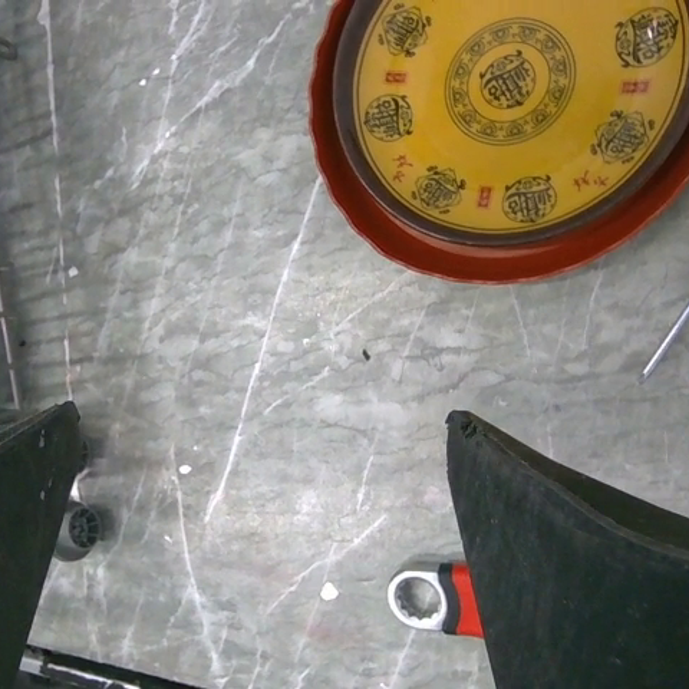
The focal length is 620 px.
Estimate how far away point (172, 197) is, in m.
0.36
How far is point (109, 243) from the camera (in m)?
0.38
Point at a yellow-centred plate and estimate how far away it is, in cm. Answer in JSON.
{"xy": [514, 104], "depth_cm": 27.6}
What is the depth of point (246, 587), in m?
0.36
